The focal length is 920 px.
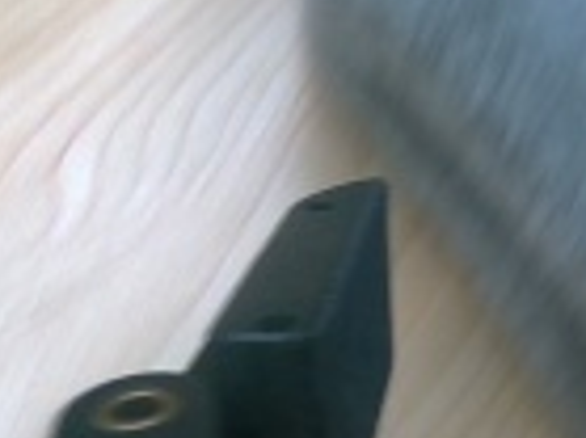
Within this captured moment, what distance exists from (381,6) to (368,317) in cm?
9.6

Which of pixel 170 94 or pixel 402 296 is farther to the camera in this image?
pixel 170 94

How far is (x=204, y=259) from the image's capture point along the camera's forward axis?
0.621 ft

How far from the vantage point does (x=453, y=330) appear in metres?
0.181

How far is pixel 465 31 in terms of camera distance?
0.554ft

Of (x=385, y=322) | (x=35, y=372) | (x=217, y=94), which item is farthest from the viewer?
(x=217, y=94)

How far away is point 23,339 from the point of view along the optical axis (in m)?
0.184

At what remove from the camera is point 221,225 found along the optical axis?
19.2 centimetres

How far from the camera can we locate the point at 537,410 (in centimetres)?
17.4

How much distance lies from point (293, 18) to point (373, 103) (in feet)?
0.105

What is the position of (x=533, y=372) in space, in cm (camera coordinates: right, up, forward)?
(4.7, -3.1, 17.6)

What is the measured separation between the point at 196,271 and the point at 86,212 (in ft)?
0.080

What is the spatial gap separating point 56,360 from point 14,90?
59mm

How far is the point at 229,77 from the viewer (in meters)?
0.207

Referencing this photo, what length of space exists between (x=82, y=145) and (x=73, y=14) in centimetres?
3.2

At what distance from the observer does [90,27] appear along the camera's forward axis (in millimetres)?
212

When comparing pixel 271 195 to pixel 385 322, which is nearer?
pixel 385 322

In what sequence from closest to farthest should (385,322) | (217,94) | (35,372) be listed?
(385,322), (35,372), (217,94)

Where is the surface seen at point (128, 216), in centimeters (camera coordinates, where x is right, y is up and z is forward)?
(-3.1, 0.0, 19.4)

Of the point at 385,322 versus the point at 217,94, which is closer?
the point at 385,322

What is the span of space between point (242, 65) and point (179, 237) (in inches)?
1.66

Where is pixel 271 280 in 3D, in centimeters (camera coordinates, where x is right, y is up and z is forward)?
(-0.2, -0.6, 8.9)

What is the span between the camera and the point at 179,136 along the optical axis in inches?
7.91
